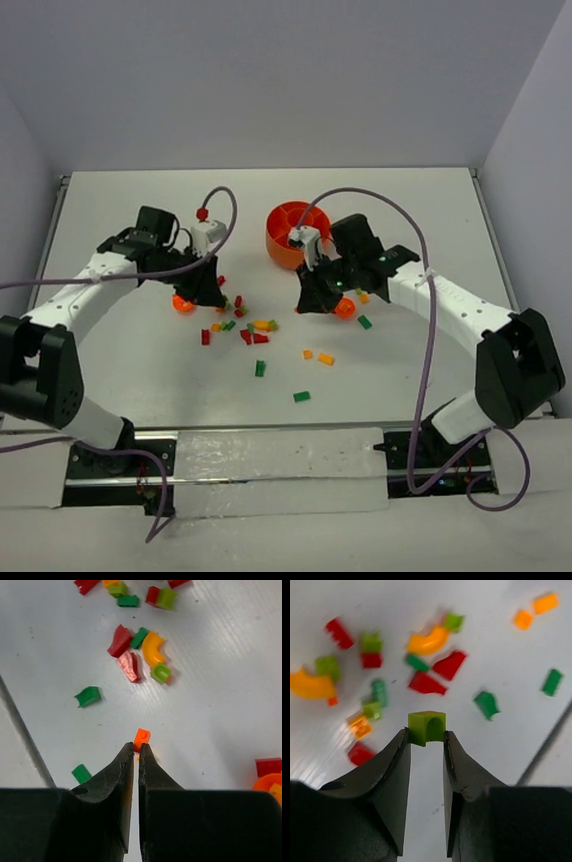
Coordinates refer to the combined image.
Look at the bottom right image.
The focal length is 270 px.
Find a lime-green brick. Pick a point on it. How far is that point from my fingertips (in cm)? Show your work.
Where the fingertips would meet: at (427, 735), depth ~ 14.9 cm
Lime-green brick: at (426, 725), depth ~ 13.3 cm
Ahead = object depth - fingertip depth = 13.3 - 14.9 = -1.6 cm
Right of the fingertips ~ 0.0 cm
Down from the fingertips ~ -0.7 cm
Total distance = sqrt(ahead**2 + right**2 + down**2) = sqrt((-1.6)**2 + 0.0**2 + (-0.7)**2) = 1.7 cm
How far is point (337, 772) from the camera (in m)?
0.241
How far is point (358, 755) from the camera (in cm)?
23.2
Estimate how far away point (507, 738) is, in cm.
33.0
